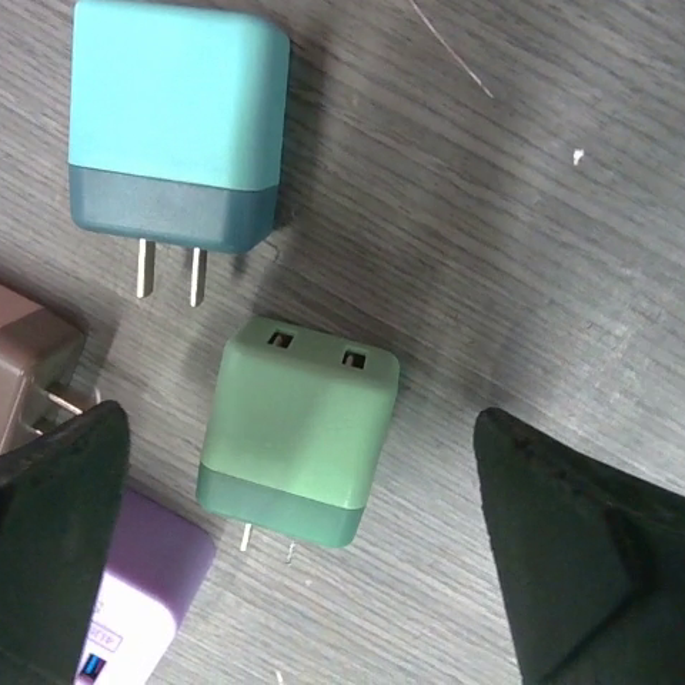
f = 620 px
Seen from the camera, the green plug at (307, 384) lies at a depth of 14 cm.
